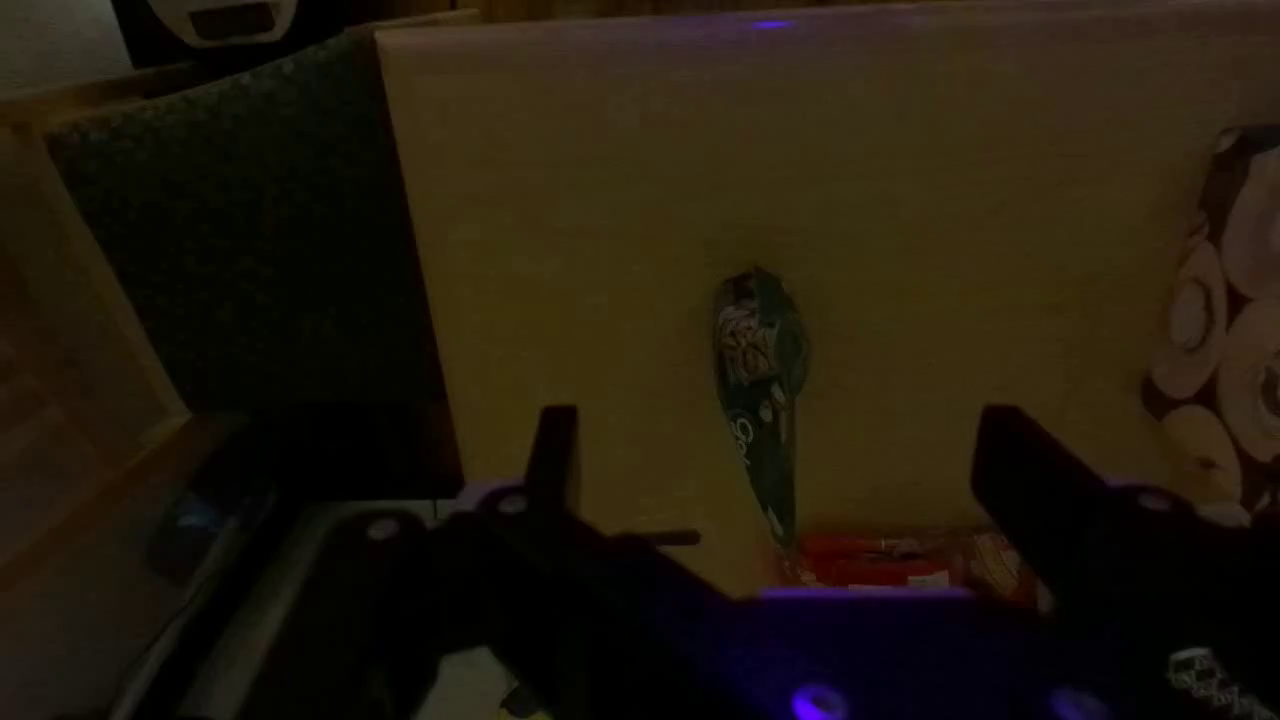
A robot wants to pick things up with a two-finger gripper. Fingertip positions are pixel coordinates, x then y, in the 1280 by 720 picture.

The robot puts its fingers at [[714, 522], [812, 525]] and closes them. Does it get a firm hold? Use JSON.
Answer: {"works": false, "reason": "off_balance"}

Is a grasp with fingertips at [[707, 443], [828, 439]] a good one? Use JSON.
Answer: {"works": true}

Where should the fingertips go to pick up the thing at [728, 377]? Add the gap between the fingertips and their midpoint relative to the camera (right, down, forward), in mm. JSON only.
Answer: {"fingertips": [[724, 431], [813, 434]], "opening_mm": 56, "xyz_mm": [78, 44, 462]}

